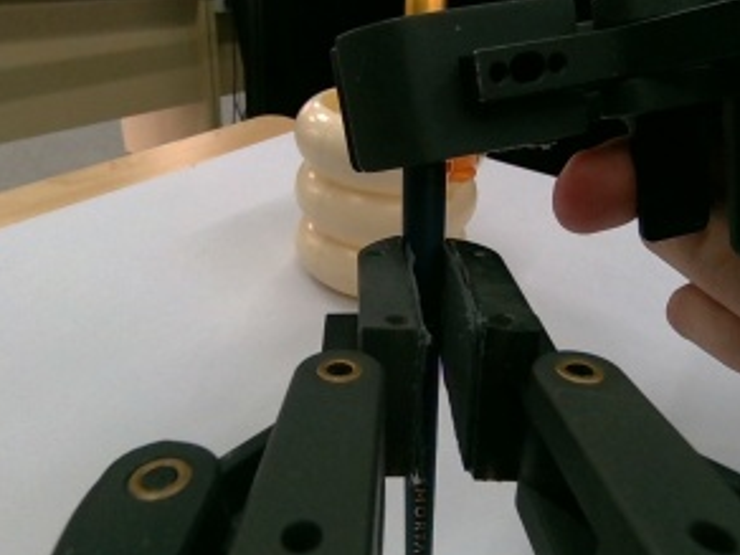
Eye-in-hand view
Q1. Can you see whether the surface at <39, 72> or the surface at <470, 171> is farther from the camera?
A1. the surface at <39, 72>

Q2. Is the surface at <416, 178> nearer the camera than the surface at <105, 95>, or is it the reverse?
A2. the surface at <416, 178>

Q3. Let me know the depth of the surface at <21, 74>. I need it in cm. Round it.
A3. 136 cm

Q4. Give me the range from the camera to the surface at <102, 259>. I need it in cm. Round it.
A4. 33 cm

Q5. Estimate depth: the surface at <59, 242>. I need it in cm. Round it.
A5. 34 cm

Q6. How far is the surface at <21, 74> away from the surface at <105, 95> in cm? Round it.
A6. 22 cm

